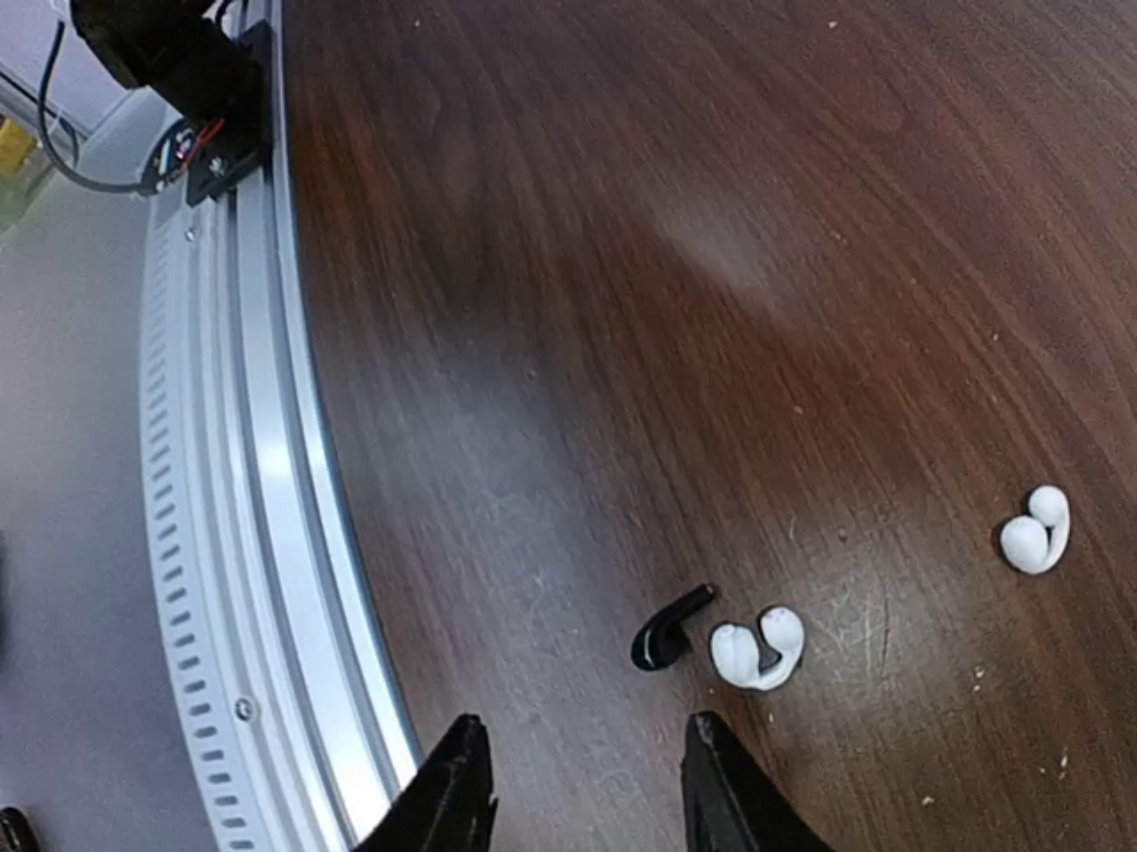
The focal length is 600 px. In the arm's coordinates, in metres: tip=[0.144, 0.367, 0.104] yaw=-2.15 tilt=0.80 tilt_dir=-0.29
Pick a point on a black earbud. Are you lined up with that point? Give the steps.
Black earbud: at (672, 629)
Spot straight below the gripper: (668, 689)
Offset right in the image ≈ 0.002 m
Offset up in the image ≈ 0.019 m
Image right, in the arm's axes = (cos(yaw), sin(yaw)) = (cos(-2.15), sin(-2.15)) = (-0.547, -0.837)
Image up, in the arm's axes = (-sin(yaw), cos(yaw)) = (0.837, -0.547)
Move = offset right × image right + offset up × image up = 0.002 × (-0.547, -0.837) + 0.019 × (0.837, -0.547) = (0.015, -0.012) m
New position = tip + move = (0.144, 0.367) + (0.015, -0.012) = (0.159, 0.355) m
Length of the move = √(0.015² + (-0.012)²) = 0.019 m
Lined up (within 0.02 m)? 0.019 < 0.02, so yes
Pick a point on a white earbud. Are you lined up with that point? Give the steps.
White earbud: at (732, 655)
Spot straight below the gripper: (668, 689)
Offset right in the image ≈ 0.021 m
Offset up in the image ≈ 0.010 m
Image right, in the arm's axes = (cos(yaw), sin(yaw)) = (cos(-2.15), sin(-2.15)) = (-0.547, -0.837)
Image up, in the arm's axes = (-sin(yaw), cos(yaw)) = (0.837, -0.547)
Move = offset right × image right + offset up × image up = 0.021 × (-0.547, -0.837) + 0.010 × (0.837, -0.547) = (-0.003, -0.023) m
New position = tip + move = (0.144, 0.367) + (-0.003, -0.023) = (0.141, 0.344) m
Length of the move = √((-0.003)² + (-0.023)²) = 0.023 m
Lined up (within 0.02 m)? 0.023 ≥ 0.02, so no
